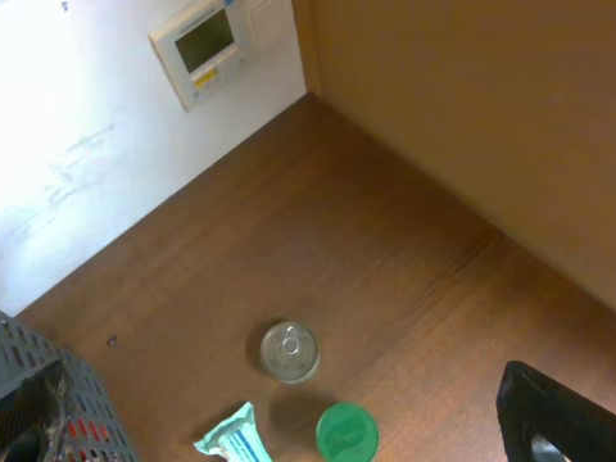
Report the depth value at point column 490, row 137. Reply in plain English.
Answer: That's 52.0 centimeters.
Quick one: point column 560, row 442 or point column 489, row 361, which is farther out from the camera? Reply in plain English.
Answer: It's point column 489, row 361.
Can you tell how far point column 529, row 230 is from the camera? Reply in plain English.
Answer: About 57.4 centimeters from the camera.
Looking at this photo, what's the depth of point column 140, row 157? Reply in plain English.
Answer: The depth is 59.9 centimeters.
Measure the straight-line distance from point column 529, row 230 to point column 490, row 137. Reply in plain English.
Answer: That's roughly 14.6 centimeters.
